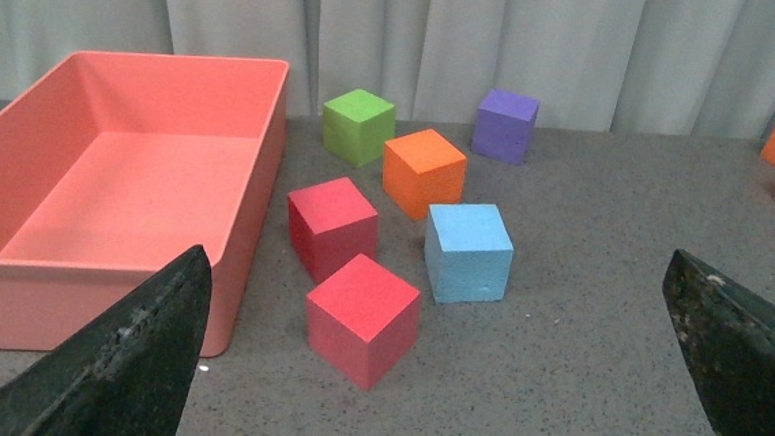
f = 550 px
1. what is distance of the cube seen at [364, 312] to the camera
0.37 m.
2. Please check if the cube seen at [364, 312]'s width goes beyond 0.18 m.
No.
